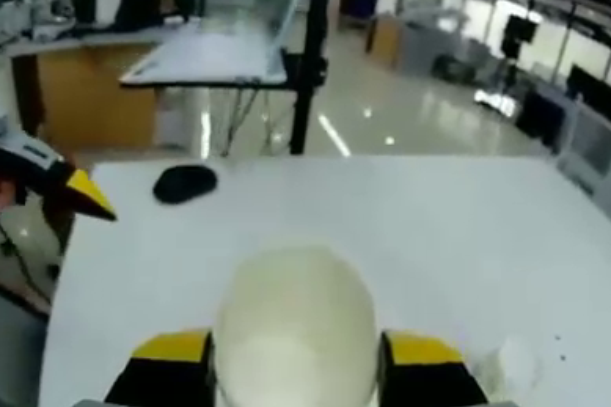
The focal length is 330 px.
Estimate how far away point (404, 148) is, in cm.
267.2
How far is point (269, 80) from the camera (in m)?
0.50
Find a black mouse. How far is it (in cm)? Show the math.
Position in the image: (186, 181)
Opposite edges: (152, 193), (214, 172)
Size in pixels = √((214 − 152)² + (193 − 172)²) = 65 px
Actual size ≈ 9.8 cm
Distance from the camera = focal length × actual size ÷ size in pixels = 330 × 9.8 ÷ 65 = 49.8 cm
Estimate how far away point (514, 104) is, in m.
3.92
